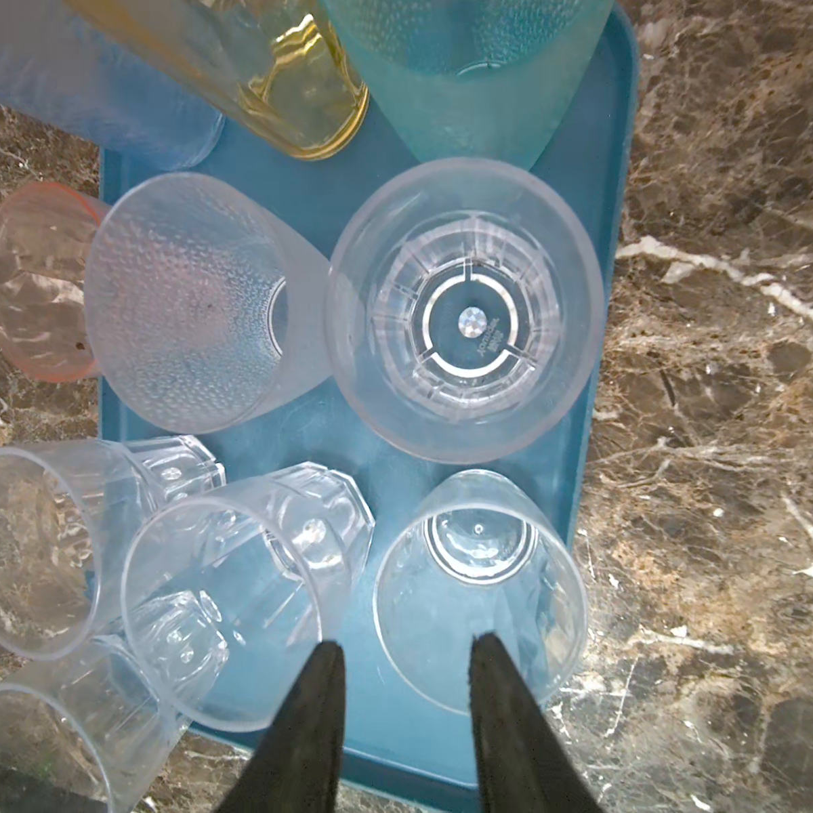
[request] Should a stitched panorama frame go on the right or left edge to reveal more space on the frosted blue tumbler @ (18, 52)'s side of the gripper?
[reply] Left
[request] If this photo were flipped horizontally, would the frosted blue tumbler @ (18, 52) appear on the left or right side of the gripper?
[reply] Right
